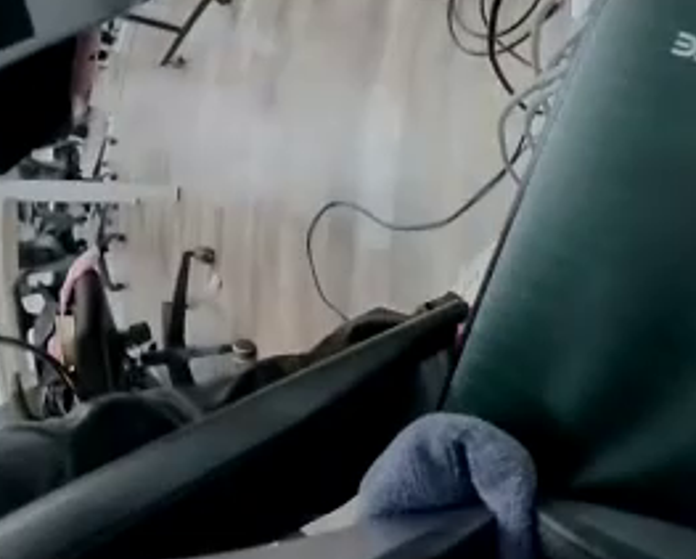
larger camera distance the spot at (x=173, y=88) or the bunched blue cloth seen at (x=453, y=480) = spot at (x=173, y=88)
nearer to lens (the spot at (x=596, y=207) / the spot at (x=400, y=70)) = spot at (x=596, y=207)
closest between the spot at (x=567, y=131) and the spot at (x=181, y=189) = spot at (x=567, y=131)
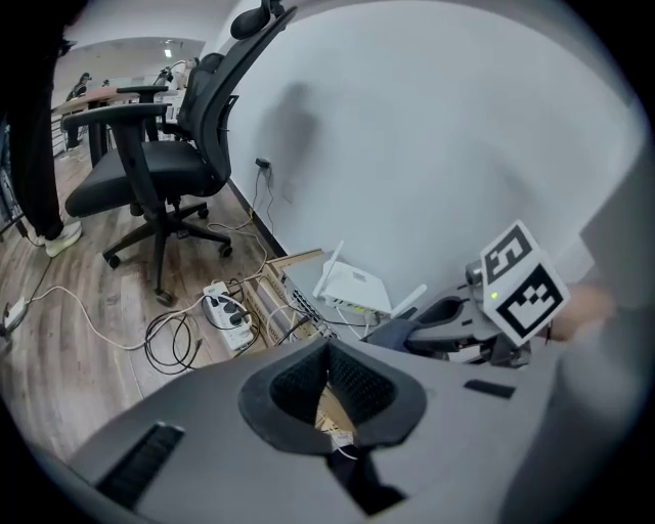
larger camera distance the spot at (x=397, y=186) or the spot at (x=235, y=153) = spot at (x=235, y=153)
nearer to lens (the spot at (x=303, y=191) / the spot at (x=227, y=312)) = spot at (x=227, y=312)
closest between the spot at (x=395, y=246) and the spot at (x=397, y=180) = spot at (x=397, y=180)
